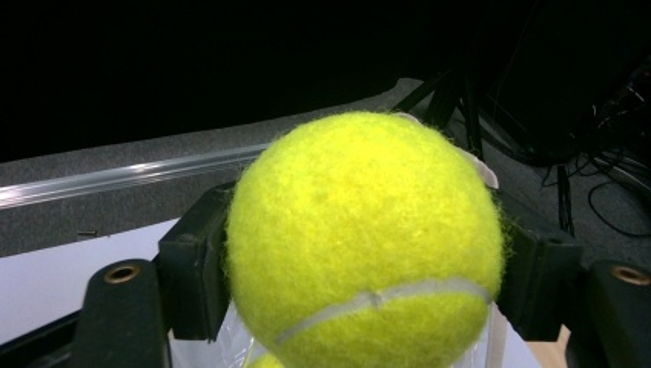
Operator: Quick one: how much further out is pixel (624, 65) than the ball located at (366, 236)?
Robot: About 1.032 metres.
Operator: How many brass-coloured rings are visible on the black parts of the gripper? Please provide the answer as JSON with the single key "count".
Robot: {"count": 2}
Operator: Pick the nearer of pixel (46, 318) and pixel (387, 227).
Robot: Pixel (387, 227).
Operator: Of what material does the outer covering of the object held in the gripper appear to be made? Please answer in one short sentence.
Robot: The outer covering appears to be made of fuzzy felt.
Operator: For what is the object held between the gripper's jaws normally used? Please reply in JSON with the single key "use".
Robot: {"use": "playing tennis"}
Operator: What's the distance from my viewpoint to pixel (479, 157)?
Robot: About 1.331 metres.
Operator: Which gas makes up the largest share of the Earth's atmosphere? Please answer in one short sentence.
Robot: Nitrogen makes up the largest share of the Earth's atmosphere.
